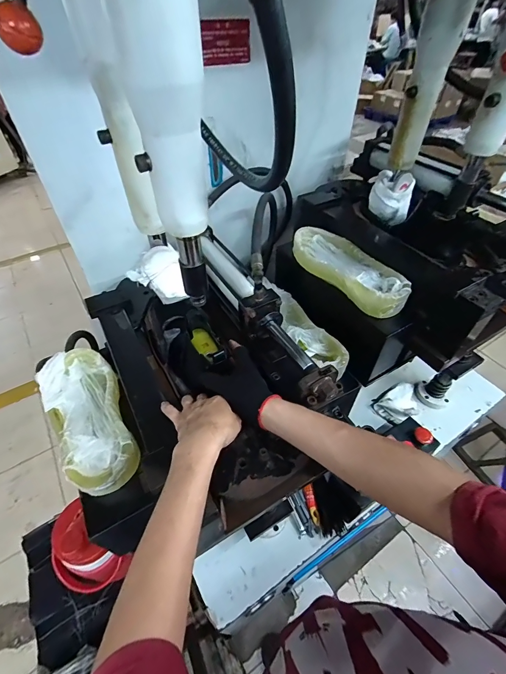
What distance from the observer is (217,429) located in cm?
39.8

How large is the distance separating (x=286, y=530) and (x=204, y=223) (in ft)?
1.980

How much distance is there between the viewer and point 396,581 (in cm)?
124.1

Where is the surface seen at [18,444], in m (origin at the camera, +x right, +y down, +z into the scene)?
(-1.216, 0.558, 1.664)

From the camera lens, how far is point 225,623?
564 millimetres

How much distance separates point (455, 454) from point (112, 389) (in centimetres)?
167.1

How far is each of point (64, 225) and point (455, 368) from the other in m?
0.908

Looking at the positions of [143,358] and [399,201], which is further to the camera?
[399,201]

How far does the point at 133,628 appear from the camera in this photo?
27.5cm

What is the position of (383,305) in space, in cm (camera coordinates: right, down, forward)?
(23.9, -5.9, 58.7)

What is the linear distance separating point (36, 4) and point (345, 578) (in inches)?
70.05

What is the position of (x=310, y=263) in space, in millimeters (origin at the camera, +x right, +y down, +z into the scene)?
(124, -160, 694)

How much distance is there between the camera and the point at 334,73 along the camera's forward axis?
2.645ft

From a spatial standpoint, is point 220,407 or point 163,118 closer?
point 163,118

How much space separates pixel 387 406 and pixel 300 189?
2.272 feet

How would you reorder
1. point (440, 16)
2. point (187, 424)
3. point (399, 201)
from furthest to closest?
point (399, 201)
point (440, 16)
point (187, 424)

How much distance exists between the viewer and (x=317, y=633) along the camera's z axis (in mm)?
382

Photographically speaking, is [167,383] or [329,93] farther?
[329,93]

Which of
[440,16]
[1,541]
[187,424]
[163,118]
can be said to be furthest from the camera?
[1,541]

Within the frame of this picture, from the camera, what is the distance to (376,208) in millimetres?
768

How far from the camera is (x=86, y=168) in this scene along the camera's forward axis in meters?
0.630

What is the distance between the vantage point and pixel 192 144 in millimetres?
301

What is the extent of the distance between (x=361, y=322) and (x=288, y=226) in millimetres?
385
